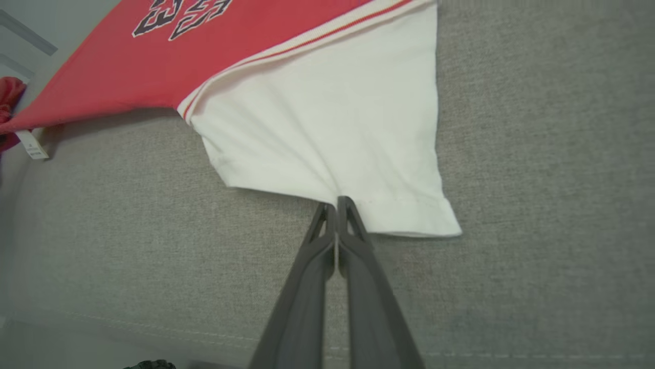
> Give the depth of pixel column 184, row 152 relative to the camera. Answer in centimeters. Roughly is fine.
About 16 centimeters.
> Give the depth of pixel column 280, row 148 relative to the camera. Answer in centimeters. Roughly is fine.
About 13 centimeters.
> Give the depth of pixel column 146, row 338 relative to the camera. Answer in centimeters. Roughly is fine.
About 15 centimeters.
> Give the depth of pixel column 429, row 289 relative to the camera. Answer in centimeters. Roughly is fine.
About 10 centimeters.
